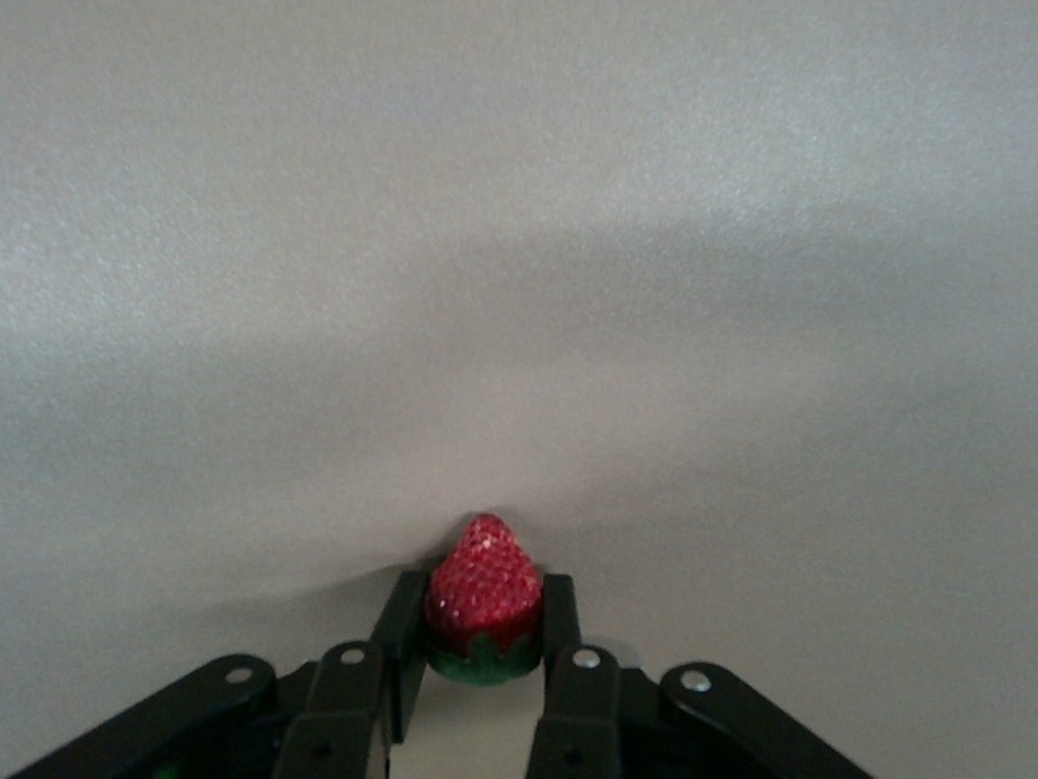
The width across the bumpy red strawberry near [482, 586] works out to 28 mm.
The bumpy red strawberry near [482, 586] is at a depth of 144 mm.
